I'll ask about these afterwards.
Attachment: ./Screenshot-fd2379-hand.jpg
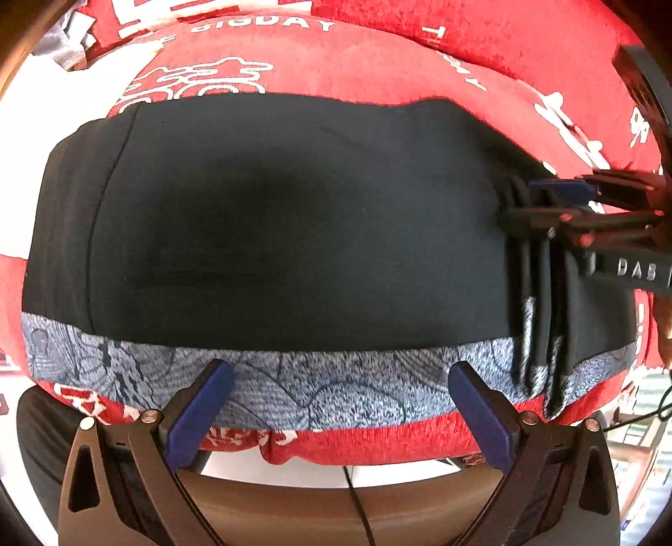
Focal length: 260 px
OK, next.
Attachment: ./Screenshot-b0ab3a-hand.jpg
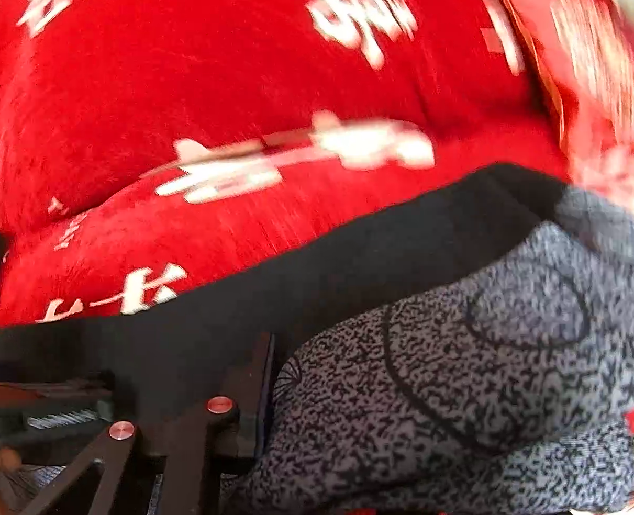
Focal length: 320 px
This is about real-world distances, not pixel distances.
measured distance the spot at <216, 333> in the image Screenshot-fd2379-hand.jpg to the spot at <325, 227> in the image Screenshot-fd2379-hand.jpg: 6.9 cm.
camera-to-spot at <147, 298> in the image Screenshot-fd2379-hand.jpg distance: 9.7 cm.
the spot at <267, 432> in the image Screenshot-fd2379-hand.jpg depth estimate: 13.6 cm.
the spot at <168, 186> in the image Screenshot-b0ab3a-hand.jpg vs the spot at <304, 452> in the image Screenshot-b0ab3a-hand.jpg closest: The spot at <304, 452> in the image Screenshot-b0ab3a-hand.jpg.
